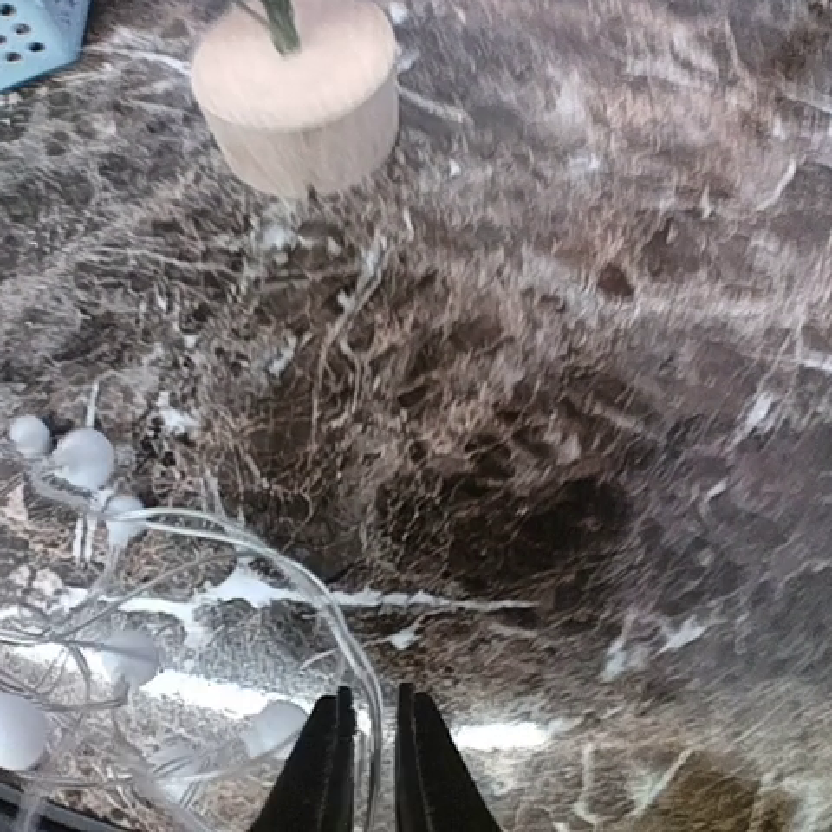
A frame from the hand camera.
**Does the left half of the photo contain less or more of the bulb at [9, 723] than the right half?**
more

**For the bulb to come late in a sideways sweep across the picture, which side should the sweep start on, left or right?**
right

